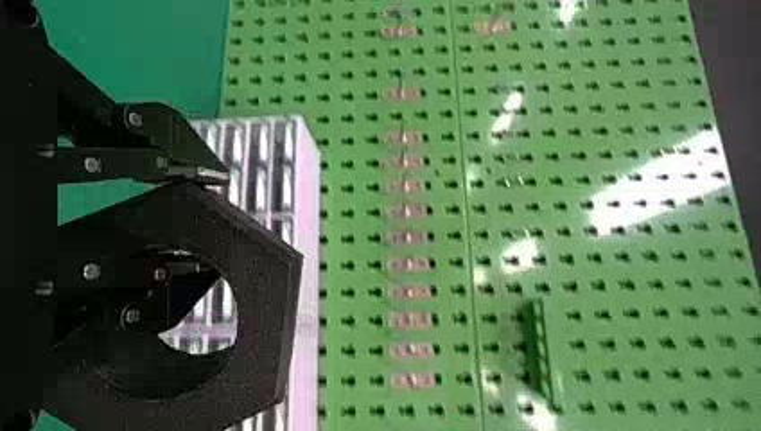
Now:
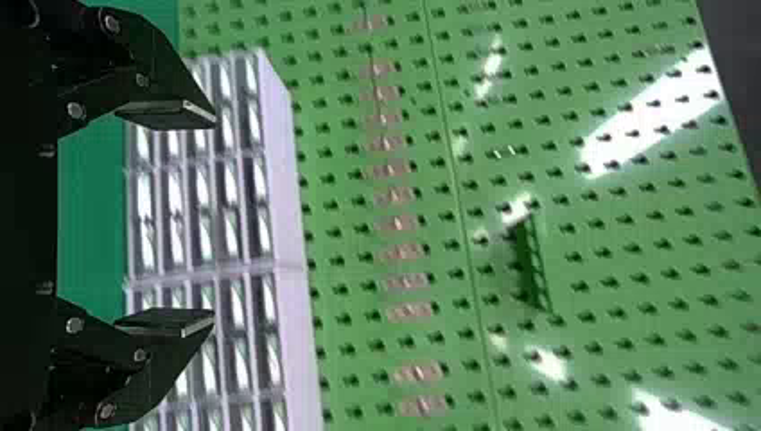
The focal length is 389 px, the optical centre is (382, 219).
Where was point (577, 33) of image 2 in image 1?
[595, 102]
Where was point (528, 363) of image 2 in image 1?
[521, 415]
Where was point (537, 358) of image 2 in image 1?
[530, 410]
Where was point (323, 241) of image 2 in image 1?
[338, 281]
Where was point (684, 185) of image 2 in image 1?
[686, 258]
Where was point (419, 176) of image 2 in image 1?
[434, 227]
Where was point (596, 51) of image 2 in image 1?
[612, 121]
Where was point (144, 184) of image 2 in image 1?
hidden
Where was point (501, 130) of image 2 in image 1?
[515, 187]
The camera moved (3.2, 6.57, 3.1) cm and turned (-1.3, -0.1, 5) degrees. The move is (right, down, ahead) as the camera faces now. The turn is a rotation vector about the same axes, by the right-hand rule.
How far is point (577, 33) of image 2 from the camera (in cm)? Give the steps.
Same point in image 1: (595, 102)
Lens distortion: small
With the camera's turn undone = (595, 102) rotated by (1.3, 0.1, -5) degrees = (586, 74)
Disparity in y = 74 - 33 = 41 px
Pixels from centre = 74 - 219 = -145 px
Depth = (focal length · move down - pixels from centre · move ahead) / disparity = (389 · 6.57 - (-145) · 3.1) / 41 = (2555.73 - (-449.5)) / 41 = 3005.23 / 41 = 73.3 cm
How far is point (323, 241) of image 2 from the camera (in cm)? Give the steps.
Same point in image 1: (338, 281)
Lens distortion: small
With the camera's turn undone = (338, 281) rotated by (1.3, 0.1, -5) degrees = (344, 276)
Disparity in y = 276 - 241 = 35 px
Pixels from centre = 276 - 219 = 57 px
Depth = (focal length · move down - pixels from centre · move ahead) / disparity = (389 · 6.57 - 57 · 3.1) / 35 = (2555.73 - 176.7) / 35 = 2379.03 / 35 = 68.0 cm
